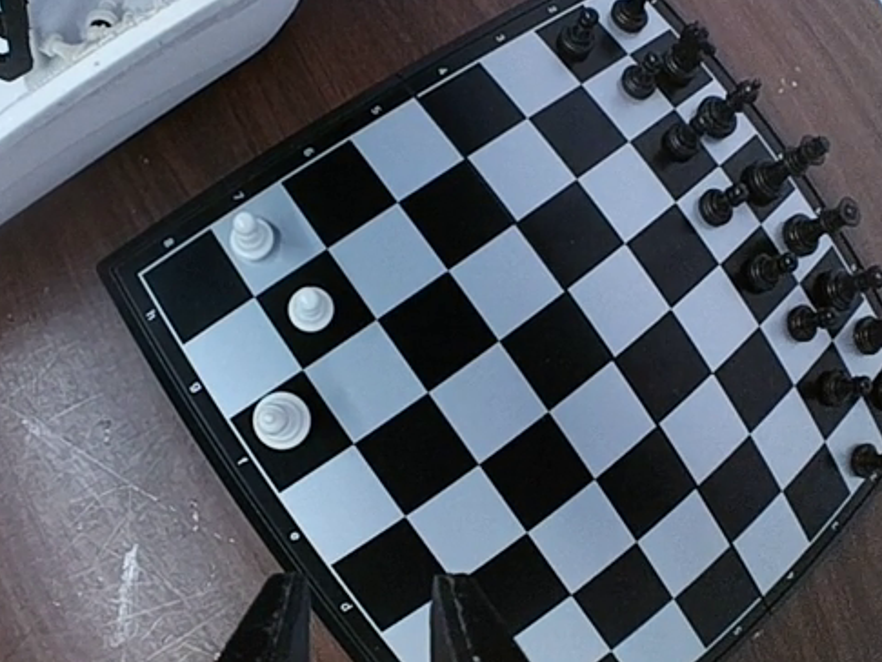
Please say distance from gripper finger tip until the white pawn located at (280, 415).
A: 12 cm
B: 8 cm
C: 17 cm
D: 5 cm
A
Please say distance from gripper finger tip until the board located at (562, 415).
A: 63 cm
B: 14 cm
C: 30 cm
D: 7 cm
B
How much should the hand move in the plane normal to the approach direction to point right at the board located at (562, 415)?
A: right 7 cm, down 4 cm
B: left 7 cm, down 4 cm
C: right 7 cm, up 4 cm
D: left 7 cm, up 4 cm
A
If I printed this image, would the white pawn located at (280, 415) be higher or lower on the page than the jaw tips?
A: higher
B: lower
A
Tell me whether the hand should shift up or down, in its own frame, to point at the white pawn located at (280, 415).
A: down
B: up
A
